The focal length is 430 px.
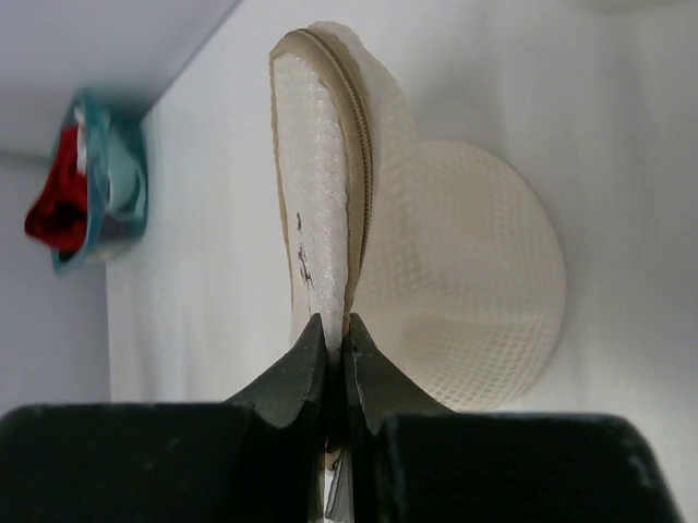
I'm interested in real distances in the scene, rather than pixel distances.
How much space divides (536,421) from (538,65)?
21.4cm

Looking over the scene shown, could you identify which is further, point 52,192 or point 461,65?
point 52,192

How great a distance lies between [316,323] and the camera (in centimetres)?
12.7

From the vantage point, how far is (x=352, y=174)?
0.111 m

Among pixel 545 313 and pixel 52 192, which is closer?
pixel 545 313

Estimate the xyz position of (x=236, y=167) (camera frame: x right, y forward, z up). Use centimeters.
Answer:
(-11.3, 42.8, 9.8)

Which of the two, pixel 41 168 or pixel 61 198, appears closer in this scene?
pixel 61 198

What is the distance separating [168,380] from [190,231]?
0.687 ft

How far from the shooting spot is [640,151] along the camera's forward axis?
6.74 inches

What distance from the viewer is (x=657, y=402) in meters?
0.167

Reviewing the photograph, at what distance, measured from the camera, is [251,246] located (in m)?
0.405

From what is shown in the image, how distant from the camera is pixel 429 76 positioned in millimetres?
250

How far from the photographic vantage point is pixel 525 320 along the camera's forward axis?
0.196 metres

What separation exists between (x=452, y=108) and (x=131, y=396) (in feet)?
2.296

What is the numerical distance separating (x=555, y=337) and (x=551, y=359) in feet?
0.035

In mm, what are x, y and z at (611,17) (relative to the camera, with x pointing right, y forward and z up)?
(112, 180, 105)

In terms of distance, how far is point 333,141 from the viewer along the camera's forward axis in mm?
110

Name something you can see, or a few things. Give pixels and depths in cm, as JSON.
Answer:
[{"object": "laundry bag", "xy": [470, 251], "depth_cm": 20.3}, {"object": "worktop", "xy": [219, 240], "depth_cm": 45.5}, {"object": "teal basket", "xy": [122, 186], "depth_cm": 60.9}, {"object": "red garment", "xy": [57, 209], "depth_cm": 70.8}]
